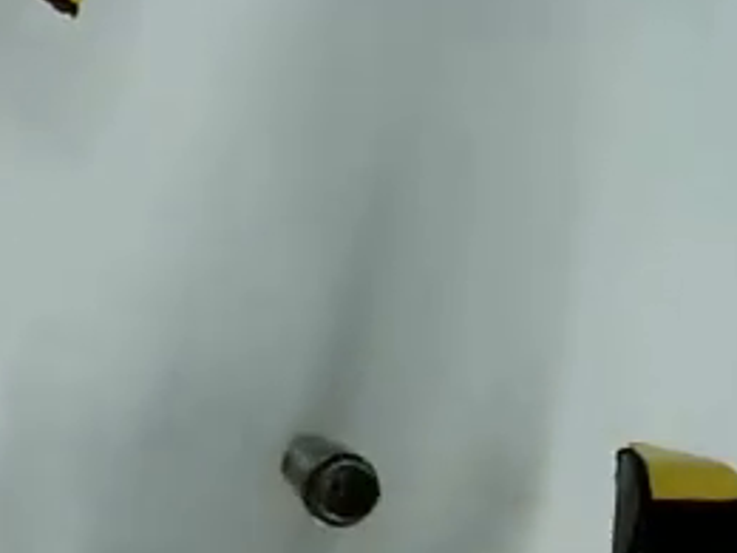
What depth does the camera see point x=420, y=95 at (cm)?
Roughly 19.8 cm from the viewpoint.

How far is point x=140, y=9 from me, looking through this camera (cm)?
It's 18.4 cm away.

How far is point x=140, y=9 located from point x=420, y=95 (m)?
~0.104 m

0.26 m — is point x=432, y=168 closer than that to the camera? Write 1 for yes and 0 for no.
1

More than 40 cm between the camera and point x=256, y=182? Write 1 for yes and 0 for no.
0

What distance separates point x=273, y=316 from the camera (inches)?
Its depth is about 6.7 in.

